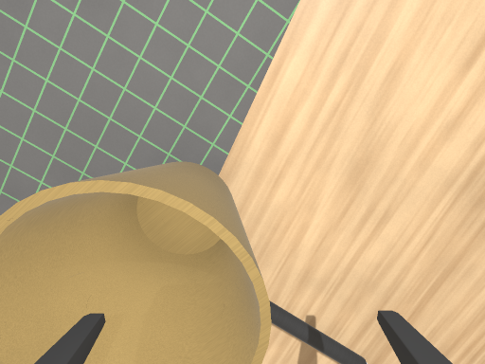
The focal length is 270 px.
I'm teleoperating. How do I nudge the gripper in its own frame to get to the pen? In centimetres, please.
Right: 5 cm; down: 7 cm; forward: 6 cm.
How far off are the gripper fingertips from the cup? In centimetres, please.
7 cm.
